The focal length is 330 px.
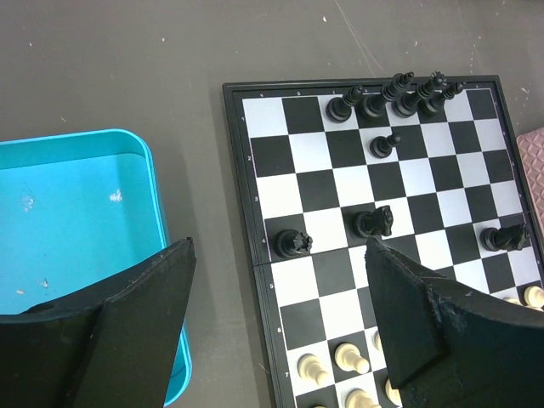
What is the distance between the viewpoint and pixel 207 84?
1.001ft

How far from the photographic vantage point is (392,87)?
277 mm

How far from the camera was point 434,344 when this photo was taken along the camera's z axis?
0.263ft

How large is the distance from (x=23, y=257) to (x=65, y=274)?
0.03m

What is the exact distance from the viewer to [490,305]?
0.243 ft

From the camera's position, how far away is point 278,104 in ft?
0.98

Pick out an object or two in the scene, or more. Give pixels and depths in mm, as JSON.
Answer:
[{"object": "teal tray", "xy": [77, 221], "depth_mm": 257}, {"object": "fallen black rook", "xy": [291, 244], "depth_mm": 260}]

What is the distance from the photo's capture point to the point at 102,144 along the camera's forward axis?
0.791ft

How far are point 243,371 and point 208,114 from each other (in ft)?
0.74

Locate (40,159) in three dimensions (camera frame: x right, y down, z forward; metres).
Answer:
(-0.176, -0.034, 0.245)

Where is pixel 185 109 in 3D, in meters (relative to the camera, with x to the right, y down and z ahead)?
(-0.081, -0.085, 0.296)

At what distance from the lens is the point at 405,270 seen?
102 millimetres

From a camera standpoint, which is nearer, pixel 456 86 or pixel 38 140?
pixel 38 140

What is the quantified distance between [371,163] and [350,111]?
0.05 meters

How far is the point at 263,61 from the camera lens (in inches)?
12.72

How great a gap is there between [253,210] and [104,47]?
0.633 ft

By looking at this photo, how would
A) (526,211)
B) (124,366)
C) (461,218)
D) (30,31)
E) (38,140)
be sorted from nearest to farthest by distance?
(124,366) → (38,140) → (30,31) → (461,218) → (526,211)

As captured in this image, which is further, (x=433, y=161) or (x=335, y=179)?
(x=433, y=161)
